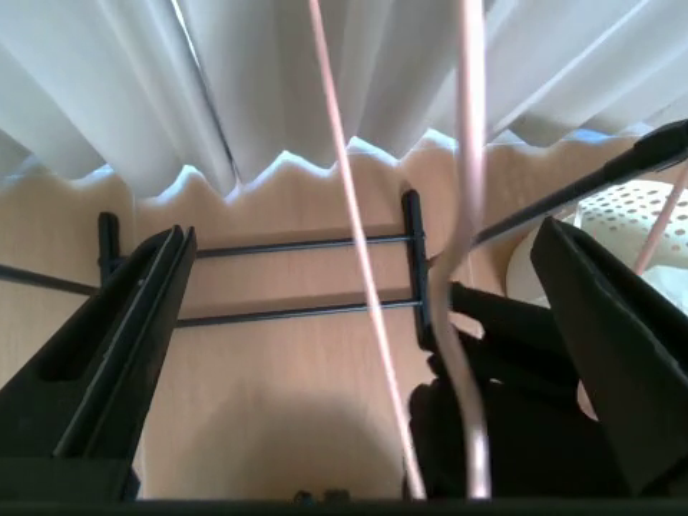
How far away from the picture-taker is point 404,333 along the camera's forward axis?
114.7 centimetres

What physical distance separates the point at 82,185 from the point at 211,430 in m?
0.649

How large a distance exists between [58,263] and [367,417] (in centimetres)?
80.3

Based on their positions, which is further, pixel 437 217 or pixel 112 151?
pixel 437 217

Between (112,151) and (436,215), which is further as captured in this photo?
(436,215)

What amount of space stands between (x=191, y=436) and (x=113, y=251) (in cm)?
46.0

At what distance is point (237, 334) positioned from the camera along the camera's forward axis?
1119 mm

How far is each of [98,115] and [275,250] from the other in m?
0.485

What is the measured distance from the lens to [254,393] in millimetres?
1099

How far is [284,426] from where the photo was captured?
3.594 ft

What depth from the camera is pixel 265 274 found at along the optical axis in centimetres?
111.0

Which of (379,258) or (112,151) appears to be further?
(379,258)

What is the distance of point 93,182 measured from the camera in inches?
42.46

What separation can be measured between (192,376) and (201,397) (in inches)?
2.13

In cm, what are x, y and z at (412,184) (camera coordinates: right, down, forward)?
(17.4, -19.0, 121.0)

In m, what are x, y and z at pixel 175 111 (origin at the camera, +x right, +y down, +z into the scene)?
(-0.278, -0.242, 0.759)

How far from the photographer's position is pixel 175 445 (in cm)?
105.2

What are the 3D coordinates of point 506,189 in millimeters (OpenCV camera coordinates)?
(416, -175, 1212)

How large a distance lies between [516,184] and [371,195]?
37.7cm

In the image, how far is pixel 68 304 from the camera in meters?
1.059

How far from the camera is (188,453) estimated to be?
1.052 metres
